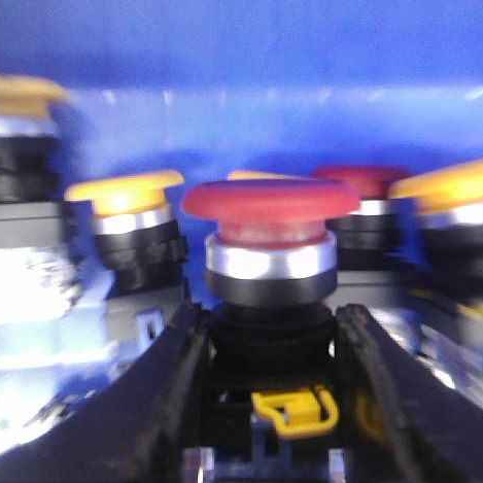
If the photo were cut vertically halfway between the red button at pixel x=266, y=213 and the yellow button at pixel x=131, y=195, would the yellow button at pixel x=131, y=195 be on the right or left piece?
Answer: left
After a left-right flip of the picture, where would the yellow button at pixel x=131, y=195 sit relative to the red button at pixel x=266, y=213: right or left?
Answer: right
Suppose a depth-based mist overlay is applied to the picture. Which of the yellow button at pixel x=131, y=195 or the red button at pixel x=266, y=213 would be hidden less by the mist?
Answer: the red button
